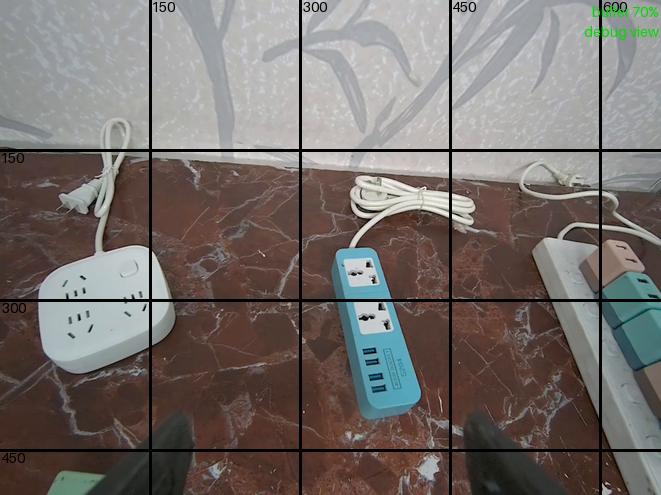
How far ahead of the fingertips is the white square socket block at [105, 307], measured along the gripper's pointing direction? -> 6.7 inches
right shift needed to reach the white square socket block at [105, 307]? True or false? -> false
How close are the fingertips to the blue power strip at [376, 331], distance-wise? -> 8.5 inches
